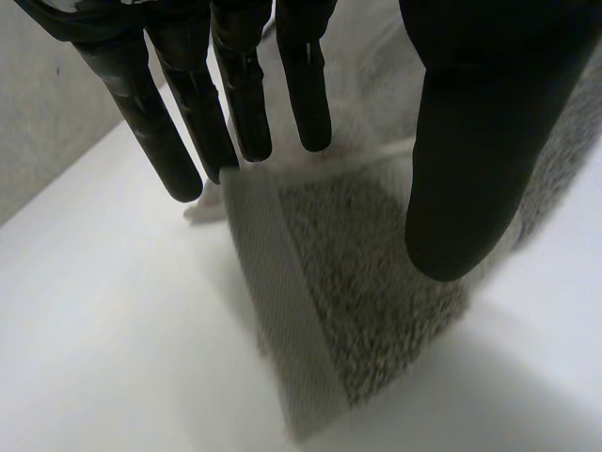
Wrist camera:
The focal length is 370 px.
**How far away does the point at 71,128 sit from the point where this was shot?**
21.1 in

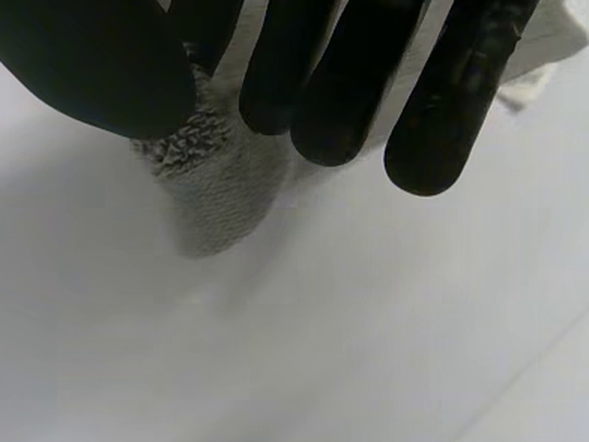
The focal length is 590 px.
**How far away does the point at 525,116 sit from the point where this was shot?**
13.5 in

